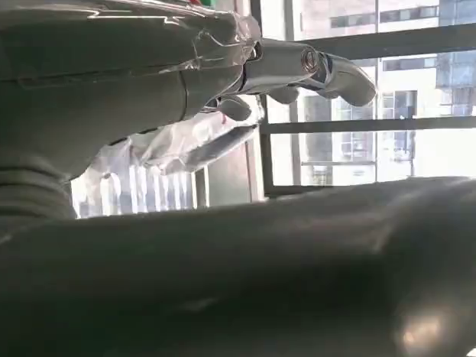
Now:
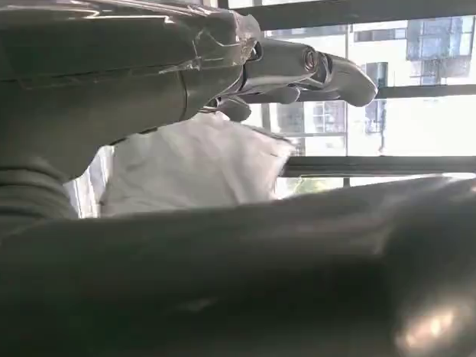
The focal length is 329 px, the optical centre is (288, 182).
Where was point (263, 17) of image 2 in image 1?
hidden
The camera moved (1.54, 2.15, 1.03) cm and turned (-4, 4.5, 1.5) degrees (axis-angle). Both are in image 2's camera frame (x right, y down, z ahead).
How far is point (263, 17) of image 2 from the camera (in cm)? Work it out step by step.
In image 1: hidden, so can't triangulate
Depth by eye ≈ 179.3 cm
